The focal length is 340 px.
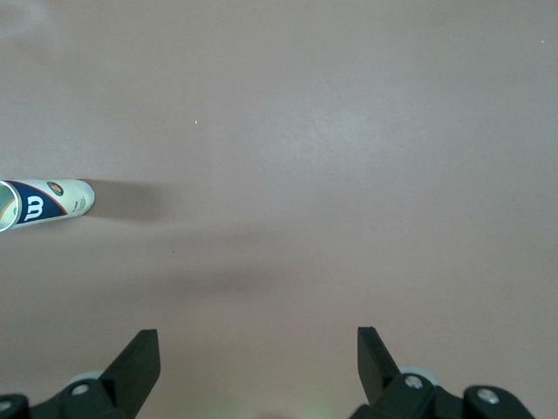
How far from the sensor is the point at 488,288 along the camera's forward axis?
0.688 meters

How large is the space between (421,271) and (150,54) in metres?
0.685

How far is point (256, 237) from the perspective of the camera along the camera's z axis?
679 millimetres

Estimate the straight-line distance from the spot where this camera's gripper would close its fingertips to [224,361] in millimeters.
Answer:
612

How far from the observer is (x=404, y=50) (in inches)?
25.12

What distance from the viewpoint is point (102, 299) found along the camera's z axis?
0.694 meters

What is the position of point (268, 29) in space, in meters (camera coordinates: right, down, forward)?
(-0.023, -0.344, 0.635)

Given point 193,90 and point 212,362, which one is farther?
point 212,362

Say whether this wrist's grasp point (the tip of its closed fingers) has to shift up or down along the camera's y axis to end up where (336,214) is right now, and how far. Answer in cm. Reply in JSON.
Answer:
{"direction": "up", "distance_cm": 5.3}

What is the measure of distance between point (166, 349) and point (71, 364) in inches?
8.10

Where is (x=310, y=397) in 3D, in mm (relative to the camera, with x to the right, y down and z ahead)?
(64, 399, 716)

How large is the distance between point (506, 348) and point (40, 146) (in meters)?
1.037

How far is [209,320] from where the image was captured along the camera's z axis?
0.698 m

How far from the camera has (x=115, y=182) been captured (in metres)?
0.668

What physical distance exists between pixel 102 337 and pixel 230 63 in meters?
0.618

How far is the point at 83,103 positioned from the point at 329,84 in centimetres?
47.9

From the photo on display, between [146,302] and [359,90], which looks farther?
[146,302]

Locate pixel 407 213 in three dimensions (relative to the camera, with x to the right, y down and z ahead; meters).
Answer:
(0.253, 0.005, 0.672)

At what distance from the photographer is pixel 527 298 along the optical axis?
68.9 cm

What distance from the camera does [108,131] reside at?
2.156 ft

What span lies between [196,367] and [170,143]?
46.6 centimetres

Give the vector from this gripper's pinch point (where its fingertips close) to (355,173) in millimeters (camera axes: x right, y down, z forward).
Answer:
(157, -134, 501)

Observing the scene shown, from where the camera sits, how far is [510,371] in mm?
708

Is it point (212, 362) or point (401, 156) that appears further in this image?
point (212, 362)

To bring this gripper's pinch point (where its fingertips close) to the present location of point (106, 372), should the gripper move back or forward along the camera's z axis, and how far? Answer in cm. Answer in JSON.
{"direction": "back", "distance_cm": 4.7}
